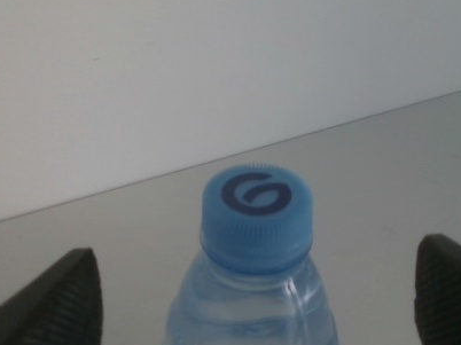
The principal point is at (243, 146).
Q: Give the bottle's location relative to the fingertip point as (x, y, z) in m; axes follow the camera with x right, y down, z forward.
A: [0.004, 0.050, 0.228]
